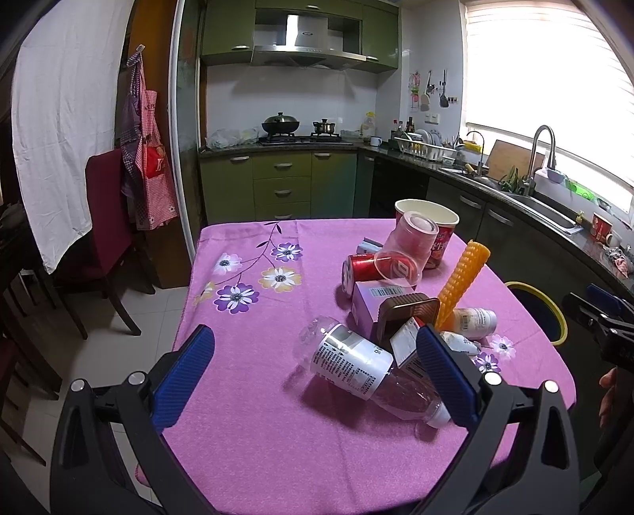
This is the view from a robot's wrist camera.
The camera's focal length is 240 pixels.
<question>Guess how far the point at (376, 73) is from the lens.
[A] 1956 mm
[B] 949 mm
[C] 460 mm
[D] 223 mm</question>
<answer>A</answer>
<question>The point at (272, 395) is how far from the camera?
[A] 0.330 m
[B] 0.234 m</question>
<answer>B</answer>
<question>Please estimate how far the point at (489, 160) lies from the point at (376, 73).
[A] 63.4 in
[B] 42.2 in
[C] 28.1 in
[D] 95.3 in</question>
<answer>A</answer>
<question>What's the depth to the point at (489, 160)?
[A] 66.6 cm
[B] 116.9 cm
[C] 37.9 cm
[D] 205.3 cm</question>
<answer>B</answer>
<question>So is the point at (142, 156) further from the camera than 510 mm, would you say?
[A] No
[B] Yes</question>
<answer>B</answer>
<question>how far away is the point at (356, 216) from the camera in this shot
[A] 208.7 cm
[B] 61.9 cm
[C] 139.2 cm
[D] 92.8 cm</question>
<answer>A</answer>
